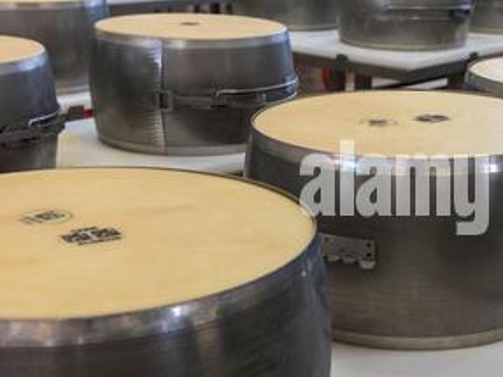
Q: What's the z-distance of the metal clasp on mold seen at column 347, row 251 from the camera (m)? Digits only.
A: 2.14
